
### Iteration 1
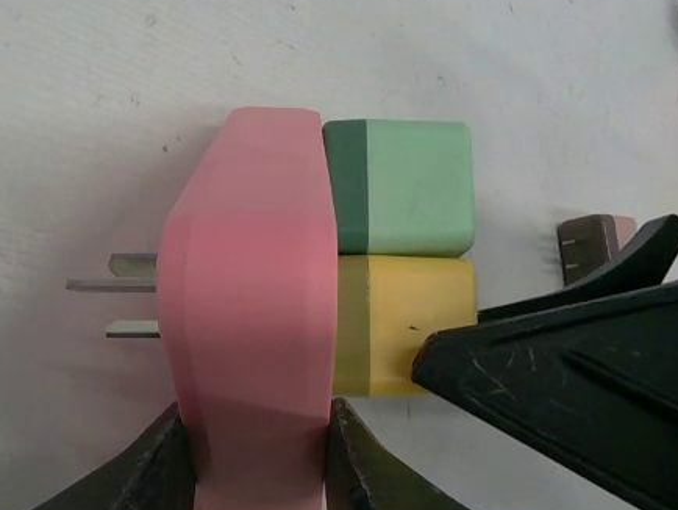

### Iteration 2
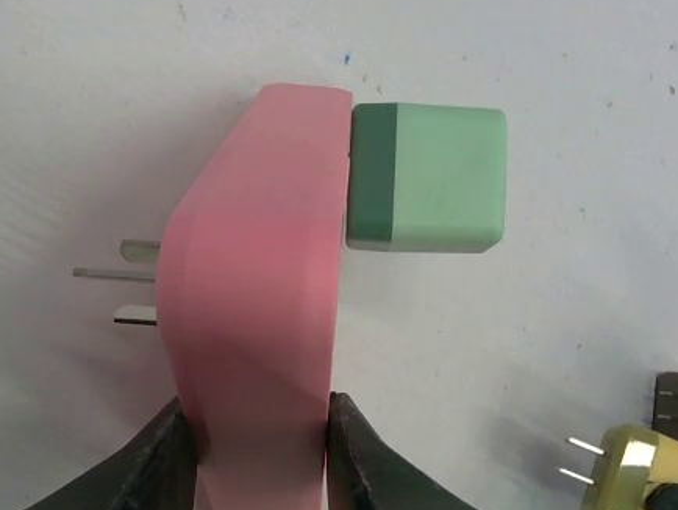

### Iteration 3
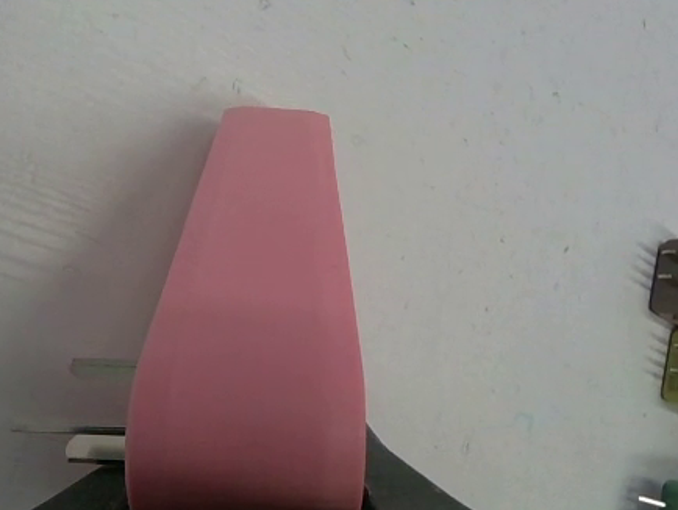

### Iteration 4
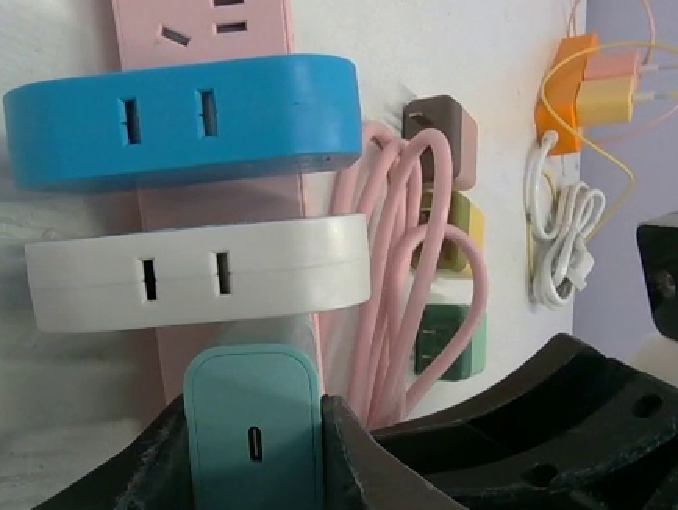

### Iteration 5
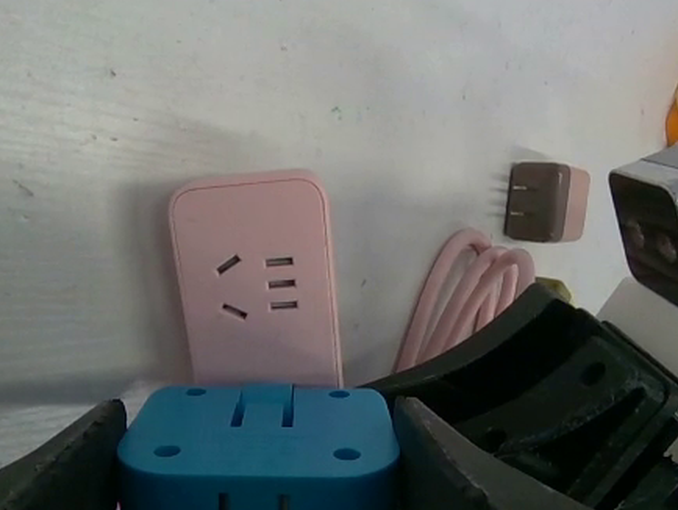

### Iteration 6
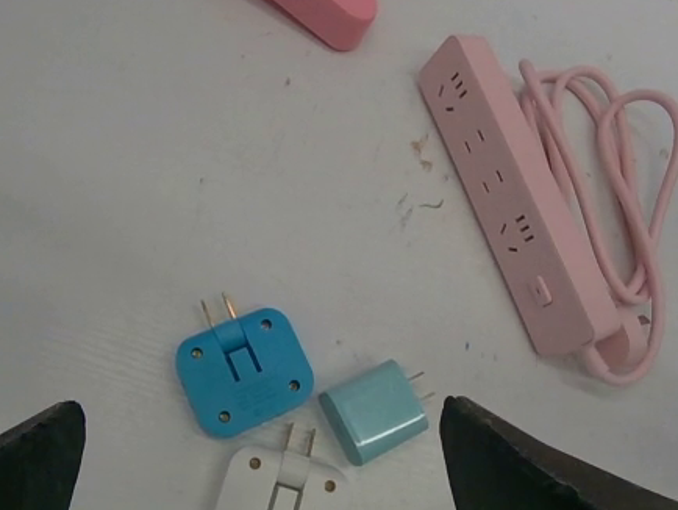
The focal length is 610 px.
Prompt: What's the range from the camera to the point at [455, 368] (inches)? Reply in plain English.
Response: The point at [455, 368] is at a depth of 13.9 inches.

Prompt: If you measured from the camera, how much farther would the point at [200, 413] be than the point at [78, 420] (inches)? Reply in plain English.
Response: The offset in depth of the point at [200, 413] relative to the point at [78, 420] is 6.3 inches.

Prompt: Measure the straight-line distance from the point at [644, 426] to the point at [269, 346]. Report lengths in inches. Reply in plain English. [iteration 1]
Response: Taking depth into account, the point at [644, 426] and the point at [269, 346] are 3.8 inches apart.

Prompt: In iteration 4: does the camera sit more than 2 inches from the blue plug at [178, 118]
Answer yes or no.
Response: Yes

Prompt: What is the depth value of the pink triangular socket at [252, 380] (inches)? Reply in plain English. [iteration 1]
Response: Judging by eye, the pink triangular socket at [252, 380] is 4.2 inches from the camera.

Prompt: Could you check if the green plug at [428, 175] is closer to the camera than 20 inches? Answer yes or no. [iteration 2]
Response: Yes

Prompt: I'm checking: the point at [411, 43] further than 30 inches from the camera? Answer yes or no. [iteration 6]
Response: No

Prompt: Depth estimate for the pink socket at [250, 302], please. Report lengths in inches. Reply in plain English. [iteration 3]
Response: The camera is separated from the pink socket at [250, 302] by 3.6 inches.

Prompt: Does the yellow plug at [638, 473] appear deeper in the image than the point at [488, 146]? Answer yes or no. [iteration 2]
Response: Yes

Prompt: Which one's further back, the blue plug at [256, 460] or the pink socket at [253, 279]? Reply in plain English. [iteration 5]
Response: Seen from the camera, of the blue plug at [256, 460] and the pink socket at [253, 279] the further one is the pink socket.

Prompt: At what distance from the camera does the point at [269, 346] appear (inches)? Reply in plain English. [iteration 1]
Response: The camera is separated from the point at [269, 346] by 4.0 inches.

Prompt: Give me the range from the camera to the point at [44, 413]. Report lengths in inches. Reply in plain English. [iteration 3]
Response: The distance from the camera to the point at [44, 413] is 6.1 inches.

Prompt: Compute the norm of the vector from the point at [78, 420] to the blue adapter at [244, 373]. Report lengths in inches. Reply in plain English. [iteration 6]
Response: The Euclidean distance from the point at [78, 420] to the blue adapter at [244, 373] measures 6.8 inches.

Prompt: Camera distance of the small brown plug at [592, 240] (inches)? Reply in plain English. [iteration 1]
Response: The depth of the small brown plug at [592, 240] is 13.4 inches.

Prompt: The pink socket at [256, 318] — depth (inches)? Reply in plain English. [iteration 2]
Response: Looking through the camera, the pink socket at [256, 318] is about 3.9 inches away.

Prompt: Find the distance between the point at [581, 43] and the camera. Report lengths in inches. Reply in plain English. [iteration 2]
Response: Along the camera's viewing axis, the point at [581, 43] is 13.4 inches out.

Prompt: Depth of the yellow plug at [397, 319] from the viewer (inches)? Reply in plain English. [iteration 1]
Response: The z-distance from the camera to the yellow plug at [397, 319] is 6.7 inches.

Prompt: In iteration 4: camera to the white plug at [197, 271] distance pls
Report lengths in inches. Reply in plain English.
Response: Judging by eye, the white plug at [197, 271] is 4.2 inches from the camera.

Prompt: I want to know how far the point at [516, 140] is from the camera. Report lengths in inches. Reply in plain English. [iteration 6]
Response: The point at [516, 140] lies at roughly 14.3 inches from the camera.

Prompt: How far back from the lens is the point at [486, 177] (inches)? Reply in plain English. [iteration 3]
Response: Seen from the camera, the point at [486, 177] lies at a depth of 10.2 inches.

